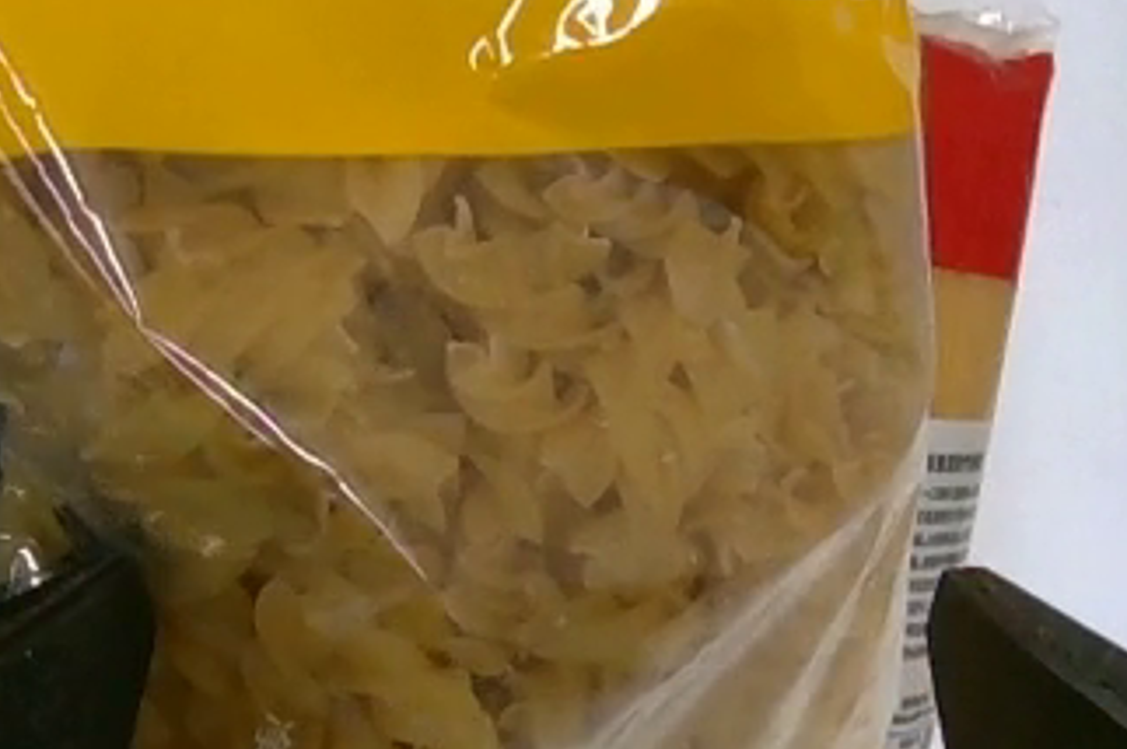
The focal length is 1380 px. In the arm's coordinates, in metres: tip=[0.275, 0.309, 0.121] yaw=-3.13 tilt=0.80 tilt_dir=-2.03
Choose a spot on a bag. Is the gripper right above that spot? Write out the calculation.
Bag: at (383, 50)
Spot straight below the gripper: (533, 593)
Error right in the picture: about -0.015 m
Error up in the picture: about 0.056 m
Picture right, in the arm's axes = (cos(yaw), sin(yaw)) = (cos(-3.13), sin(-3.13)) = (-1.000, -0.012)
Picture up, in the arm's axes = (-sin(yaw), cos(yaw)) = (0.012, -1.000)
Move = error right * picture right + error up * picture up = -0.015 * (-1.000, -0.012) + 0.056 * (0.012, -1.000) = (0.016, -0.056) m
Goal = tip + move = (0.275, 0.309) + (0.016, -0.056) = (0.291, 0.253) m
Length of the move = sqrt(0.016^2 + (-0.056)^2) = 0.058 m
Lined up (within 0.02 m)? 0.058 >= 0.02, so no
